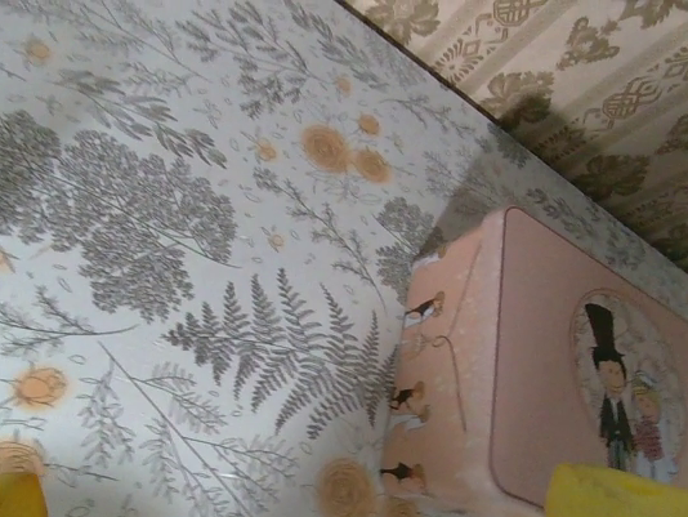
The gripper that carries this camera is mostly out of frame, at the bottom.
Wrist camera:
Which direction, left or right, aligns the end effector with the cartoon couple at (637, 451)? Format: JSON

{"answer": "right"}

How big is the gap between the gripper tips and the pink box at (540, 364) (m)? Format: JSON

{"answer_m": 0.229}

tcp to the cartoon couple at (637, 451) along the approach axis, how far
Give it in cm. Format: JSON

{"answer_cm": 15.9}

